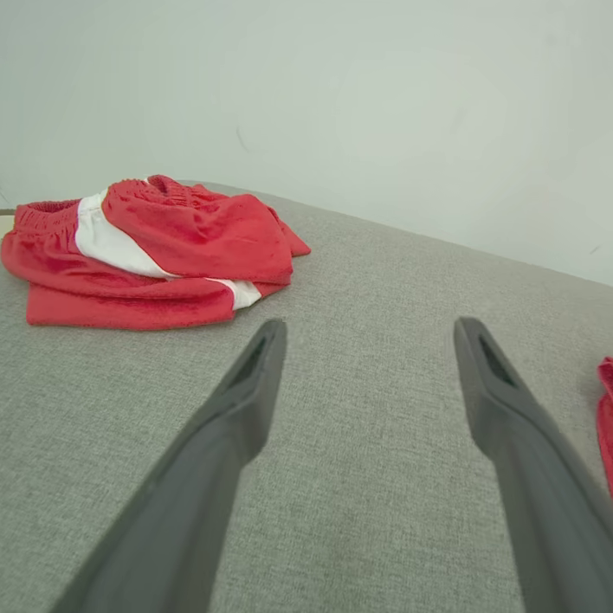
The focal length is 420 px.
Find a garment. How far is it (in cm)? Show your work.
Position in the image: (155, 254)
Opposite edges: (146, 180), (165, 328)
Span in pixels = sqrt((165 - 146)^2 + (328 - 180)^2) = 149 px
Physical span ≈ 9.3 cm
Distance from the camera = focal length * physical span / span in pixels = 420 * 9.3 / 149 = 26.2 cm
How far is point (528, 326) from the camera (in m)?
0.32
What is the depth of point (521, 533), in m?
0.06
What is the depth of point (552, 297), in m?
0.38
